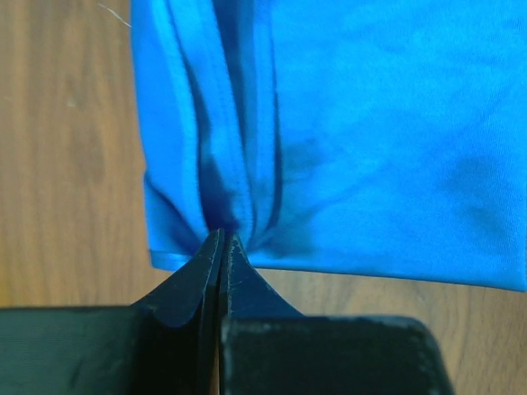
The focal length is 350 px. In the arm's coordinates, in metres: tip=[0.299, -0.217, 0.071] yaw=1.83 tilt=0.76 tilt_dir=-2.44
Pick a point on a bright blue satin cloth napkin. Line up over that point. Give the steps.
Bright blue satin cloth napkin: at (333, 110)
Spot straight below the gripper: (258, 216)
Error right in the picture ~ 0.035 m
Error up in the picture ~ 0.056 m
Picture right, in the arm's axes = (cos(yaw), sin(yaw)) = (cos(1.83), sin(1.83)) = (-0.256, 0.967)
Picture up, in the arm's axes = (-sin(yaw), cos(yaw)) = (-0.967, -0.256)
Move = error right * picture right + error up * picture up = 0.035 * (-0.256, 0.967) + 0.056 * (-0.967, -0.256) = (-0.063, 0.020) m
New position = tip + move = (0.299, -0.217) + (-0.063, 0.020) = (0.236, -0.197) m
Length of the move = sqrt((-0.063)**2 + 0.020**2) = 0.066 m
Already lined up (within 0.02 m)? 0.066 >= 0.02, so no
